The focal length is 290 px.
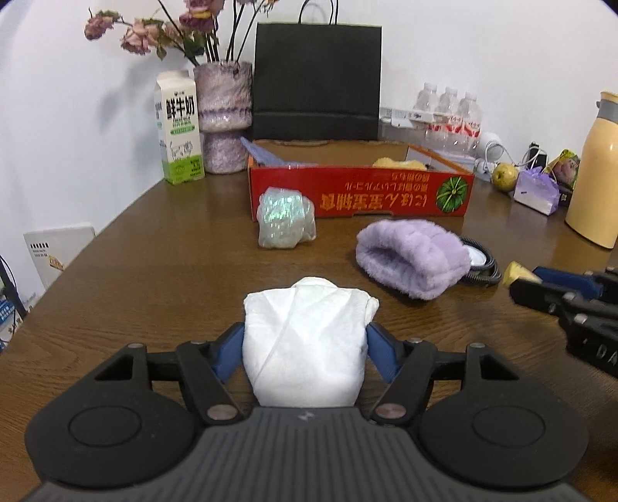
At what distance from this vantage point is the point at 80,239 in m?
0.733

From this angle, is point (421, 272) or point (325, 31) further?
point (325, 31)

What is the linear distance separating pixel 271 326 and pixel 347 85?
1.708 feet

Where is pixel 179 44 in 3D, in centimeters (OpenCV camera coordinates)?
(-25.1, -41.8, 40.8)

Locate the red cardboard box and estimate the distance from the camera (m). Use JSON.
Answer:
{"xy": [359, 193], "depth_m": 0.359}

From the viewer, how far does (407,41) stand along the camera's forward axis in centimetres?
52.1

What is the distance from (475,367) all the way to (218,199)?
1.411 ft

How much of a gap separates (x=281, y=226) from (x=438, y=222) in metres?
0.235

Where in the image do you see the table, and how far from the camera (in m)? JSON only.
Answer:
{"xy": [155, 251], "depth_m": 0.299}

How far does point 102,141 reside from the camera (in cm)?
59.7

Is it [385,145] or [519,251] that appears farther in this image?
[385,145]

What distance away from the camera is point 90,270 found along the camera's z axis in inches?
10.32

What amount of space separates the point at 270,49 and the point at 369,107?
0.231 metres

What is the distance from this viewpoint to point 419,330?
8.00 inches

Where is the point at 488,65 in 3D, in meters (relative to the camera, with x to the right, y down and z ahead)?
(0.489, -0.518, 0.533)

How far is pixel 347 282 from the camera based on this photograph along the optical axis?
0.256m

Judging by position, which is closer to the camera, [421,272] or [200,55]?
[421,272]

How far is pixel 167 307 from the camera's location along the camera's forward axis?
22.0cm

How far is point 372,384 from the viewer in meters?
0.163
